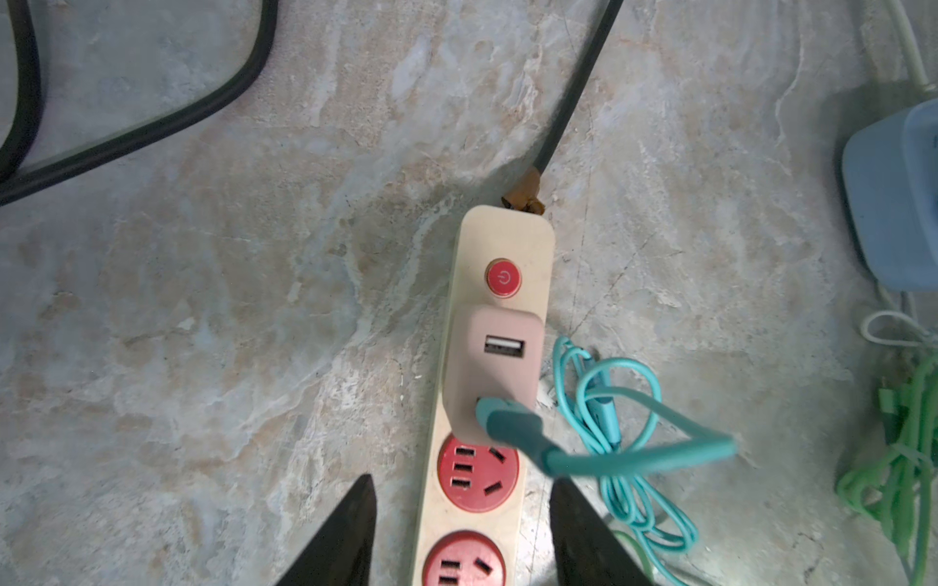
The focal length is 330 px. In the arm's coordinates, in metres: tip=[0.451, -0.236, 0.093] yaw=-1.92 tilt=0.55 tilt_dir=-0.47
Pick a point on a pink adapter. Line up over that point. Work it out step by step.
Pink adapter: at (489, 369)
Where the gripper would land: (455, 438)
Offset right in the image: about 0.014 m
Offset up in the image: about 0.026 m
Image right, in the arm's axes = (cos(yaw), sin(yaw)) = (cos(-1.92), sin(-1.92)) = (-0.342, -0.940)
Image up, in the arm's axes = (-sin(yaw), cos(yaw)) = (0.940, -0.342)
Move = offset right * image right + offset up * image up = 0.014 * (-0.342, -0.940) + 0.026 * (0.940, -0.342) = (0.020, -0.022) m
Target = tip + move = (0.451, -0.236) + (0.020, -0.022) = (0.471, -0.258) m
Length of the move = sqrt(0.020^2 + (-0.022)^2) = 0.030 m
Lined up to begin with (within 0.02 m)? 0.030 >= 0.02, so no
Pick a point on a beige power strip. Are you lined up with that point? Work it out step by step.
Beige power strip: at (507, 234)
Where the gripper would land: (455, 438)
Offset right in the image: about 0.024 m
Offset up in the image: about 0.082 m
Image right, in the arm's axes = (cos(yaw), sin(yaw)) = (cos(-1.92), sin(-1.92)) = (-0.342, -0.940)
Image up, in the arm's axes = (-sin(yaw), cos(yaw)) = (0.940, -0.342)
Move = offset right * image right + offset up * image up = 0.024 * (-0.342, -0.940) + 0.082 * (0.940, -0.342) = (0.069, -0.051) m
Target = tip + move = (0.451, -0.236) + (0.069, -0.051) = (0.520, -0.287) m
Length of the move = sqrt(0.069^2 + (-0.051)^2) = 0.086 m
Lined up (within 0.02 m)? 0.086 >= 0.02, so no
